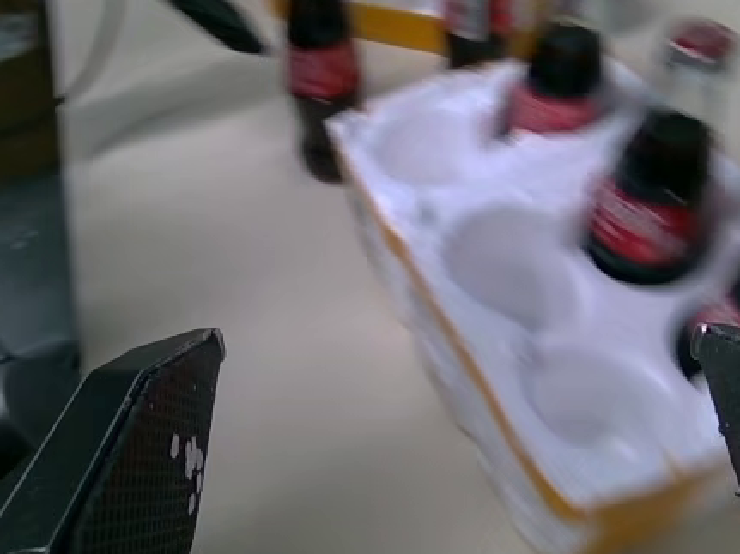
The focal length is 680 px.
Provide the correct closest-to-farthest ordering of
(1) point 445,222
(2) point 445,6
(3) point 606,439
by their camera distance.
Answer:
(3) point 606,439 → (1) point 445,222 → (2) point 445,6

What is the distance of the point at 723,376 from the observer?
93 millimetres

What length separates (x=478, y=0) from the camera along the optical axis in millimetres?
451

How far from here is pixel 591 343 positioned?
0.312m

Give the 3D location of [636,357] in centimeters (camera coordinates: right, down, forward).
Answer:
(12.0, 3.6, 30.5)

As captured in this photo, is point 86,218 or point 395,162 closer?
point 395,162

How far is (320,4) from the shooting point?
416 mm

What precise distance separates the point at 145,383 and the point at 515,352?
232 mm

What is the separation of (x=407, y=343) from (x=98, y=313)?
0.208m

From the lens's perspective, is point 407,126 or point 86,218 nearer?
point 407,126

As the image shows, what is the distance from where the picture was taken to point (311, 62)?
0.434m

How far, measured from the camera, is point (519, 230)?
1.121ft

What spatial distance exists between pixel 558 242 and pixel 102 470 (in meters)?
0.307

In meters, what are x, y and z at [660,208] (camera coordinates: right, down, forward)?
(0.129, -0.030, 0.304)

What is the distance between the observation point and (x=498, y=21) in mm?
467

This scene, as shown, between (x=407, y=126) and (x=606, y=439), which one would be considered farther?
(x=407, y=126)

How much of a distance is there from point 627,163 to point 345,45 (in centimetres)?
21.0

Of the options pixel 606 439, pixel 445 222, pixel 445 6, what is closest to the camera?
pixel 606 439

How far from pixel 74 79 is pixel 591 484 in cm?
55.4

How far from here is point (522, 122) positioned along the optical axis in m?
0.373

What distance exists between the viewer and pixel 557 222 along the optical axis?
0.341m

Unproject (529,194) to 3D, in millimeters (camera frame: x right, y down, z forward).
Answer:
(81, -42, 350)

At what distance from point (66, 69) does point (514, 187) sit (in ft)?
1.489
